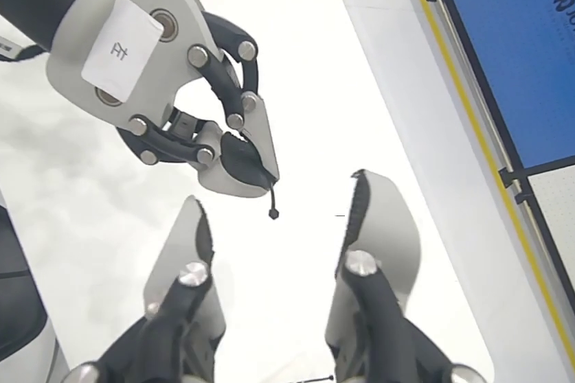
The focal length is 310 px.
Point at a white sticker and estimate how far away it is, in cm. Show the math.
Pixel: (128, 38)
Edges: (100, 88), (142, 10)
Apparent size = √((142 − 100)² + (88 − 10)²) = 89 px
Physical size ≈ 3.7 cm
Distance from the camera = focal length × physical size / apparent size = 310 × 3.7 / 89 = 12.9 cm
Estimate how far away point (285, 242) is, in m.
0.41
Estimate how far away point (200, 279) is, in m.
0.08
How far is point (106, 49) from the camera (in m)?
0.13
